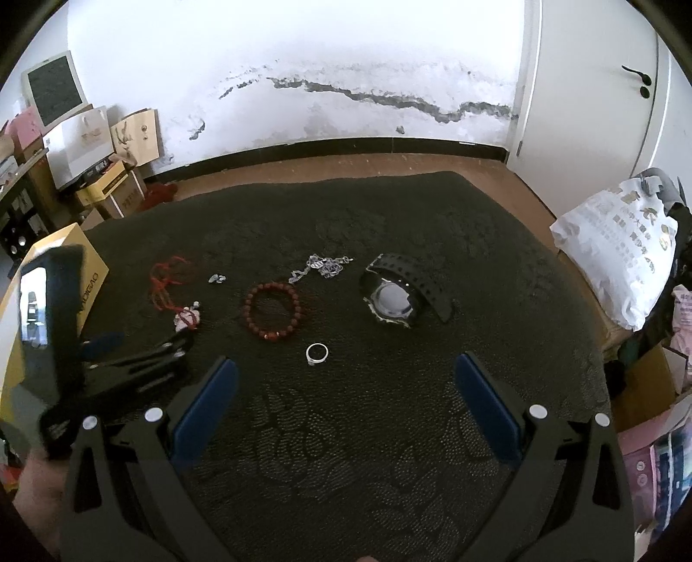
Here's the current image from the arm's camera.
(1) Please tell me the depth of the point at x=197, y=137 as seen from the camera. Answer in centimeters. A rough figure will do.
Solution: 124 centimetres
(2) From this vantage point, how far off is the point at x=161, y=193 in centimeters? A rough figure will do.
Solution: 121 centimetres
(3) How far back from the lens is the point at x=260, y=145 in centimeters? A rough figure will do.
Solution: 136 centimetres
